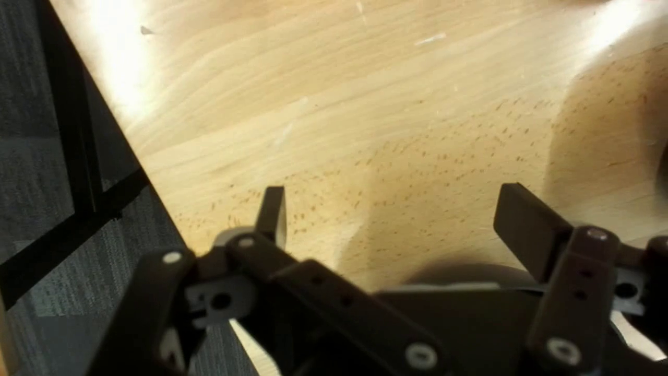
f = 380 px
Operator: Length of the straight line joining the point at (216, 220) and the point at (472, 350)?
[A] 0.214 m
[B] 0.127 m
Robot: [A]
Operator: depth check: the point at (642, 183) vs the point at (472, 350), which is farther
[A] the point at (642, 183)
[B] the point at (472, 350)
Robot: [A]
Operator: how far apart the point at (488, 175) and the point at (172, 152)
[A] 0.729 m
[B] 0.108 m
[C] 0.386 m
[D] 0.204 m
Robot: [D]
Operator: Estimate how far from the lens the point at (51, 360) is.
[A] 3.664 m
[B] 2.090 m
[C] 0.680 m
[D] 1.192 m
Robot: [D]
